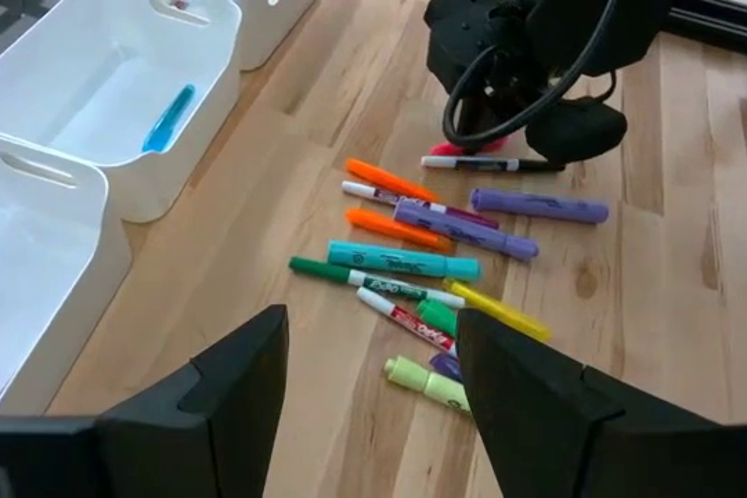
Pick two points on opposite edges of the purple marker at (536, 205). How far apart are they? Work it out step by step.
Physical size ≈ 12.1 cm
Endpoints: (470, 198), (608, 213)
Size in the image = √((608 − 470)² + (213 − 198)²) = 139 px
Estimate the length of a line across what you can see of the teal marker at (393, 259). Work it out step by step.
Physical size ≈ 12.0 cm
Endpoints: (327, 251), (480, 271)
Size in the image = √((480 − 327)² + (271 − 251)²) = 154 px
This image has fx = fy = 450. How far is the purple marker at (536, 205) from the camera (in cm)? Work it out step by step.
Depth = focal length × physical size ÷ size in the image = 450 × 12.1 ÷ 139 = 39.2 cm
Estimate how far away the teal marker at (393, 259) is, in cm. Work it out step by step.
Depth = focal length × physical size ÷ size in the image = 450 × 12.0 ÷ 154 = 35.1 cm
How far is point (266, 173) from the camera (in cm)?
39.4
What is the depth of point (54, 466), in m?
0.035
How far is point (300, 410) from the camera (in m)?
0.300
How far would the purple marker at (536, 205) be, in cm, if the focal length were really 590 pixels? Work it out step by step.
Depth = focal length × physical size ÷ size in the image = 590 × 12.1 ÷ 139 = 51.4 cm
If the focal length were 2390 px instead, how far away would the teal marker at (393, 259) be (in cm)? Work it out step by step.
Depth = focal length × physical size ÷ size in the image = 2390 × 12.0 ÷ 154 = 186.2 cm
